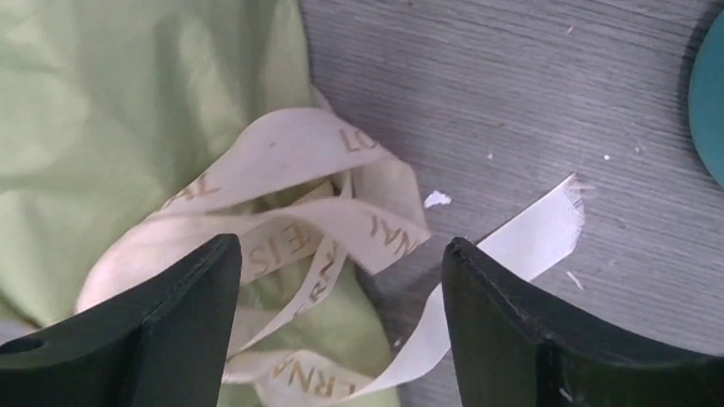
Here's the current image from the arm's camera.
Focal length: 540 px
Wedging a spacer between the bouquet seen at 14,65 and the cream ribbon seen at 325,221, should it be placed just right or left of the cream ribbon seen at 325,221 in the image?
left

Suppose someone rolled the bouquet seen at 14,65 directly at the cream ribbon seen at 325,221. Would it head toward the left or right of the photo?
right

